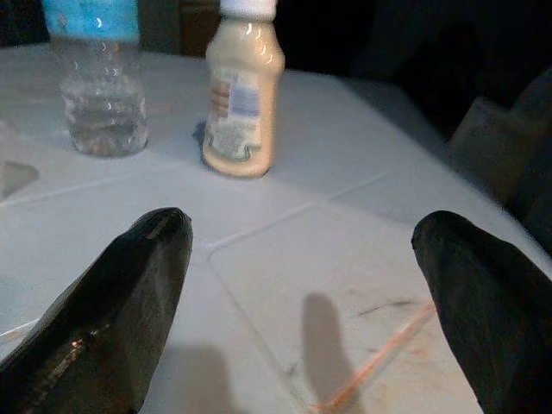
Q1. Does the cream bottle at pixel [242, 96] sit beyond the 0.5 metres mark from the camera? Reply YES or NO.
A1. NO

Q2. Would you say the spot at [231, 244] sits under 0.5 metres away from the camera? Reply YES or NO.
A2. YES

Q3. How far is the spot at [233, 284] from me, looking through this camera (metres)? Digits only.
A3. 0.183

